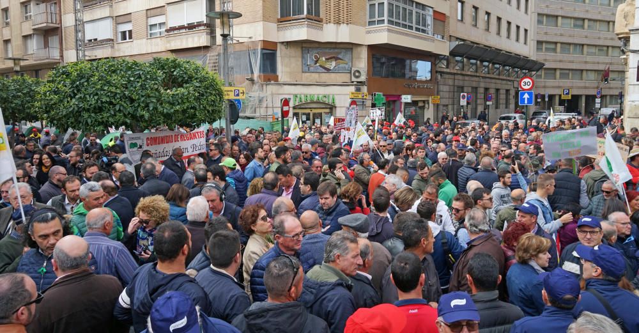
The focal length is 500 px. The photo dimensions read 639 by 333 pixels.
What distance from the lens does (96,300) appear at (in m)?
3.48

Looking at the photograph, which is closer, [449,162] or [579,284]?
[579,284]

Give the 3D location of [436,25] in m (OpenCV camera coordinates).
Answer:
(7.98, -9.66, 34.19)

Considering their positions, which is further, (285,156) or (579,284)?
(285,156)

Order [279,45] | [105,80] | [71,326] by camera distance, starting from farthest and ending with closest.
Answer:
[279,45], [105,80], [71,326]

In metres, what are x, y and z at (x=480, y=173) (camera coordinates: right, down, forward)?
(2.58, 0.11, 8.02)

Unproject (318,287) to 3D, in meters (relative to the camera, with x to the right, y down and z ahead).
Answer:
(-0.01, 0.85, 3.50)

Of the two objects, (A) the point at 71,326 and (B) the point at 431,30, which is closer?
(A) the point at 71,326

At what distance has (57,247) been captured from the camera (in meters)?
3.46

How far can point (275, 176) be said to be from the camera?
6465 millimetres

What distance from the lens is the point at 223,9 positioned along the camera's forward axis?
23.7m

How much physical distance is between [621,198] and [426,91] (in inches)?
1125

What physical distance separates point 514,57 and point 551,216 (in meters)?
41.1

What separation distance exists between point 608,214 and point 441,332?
423 cm

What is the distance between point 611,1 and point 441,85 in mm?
41077

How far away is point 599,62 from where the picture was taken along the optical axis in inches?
2435

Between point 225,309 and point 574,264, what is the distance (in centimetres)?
289

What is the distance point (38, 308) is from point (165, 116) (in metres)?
8.65

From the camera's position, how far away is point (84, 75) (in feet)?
36.0

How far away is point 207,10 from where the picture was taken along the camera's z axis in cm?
2809

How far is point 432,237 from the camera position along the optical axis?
4238 mm

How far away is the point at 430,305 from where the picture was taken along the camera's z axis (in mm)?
3477

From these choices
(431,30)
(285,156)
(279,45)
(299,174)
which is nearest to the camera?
(299,174)
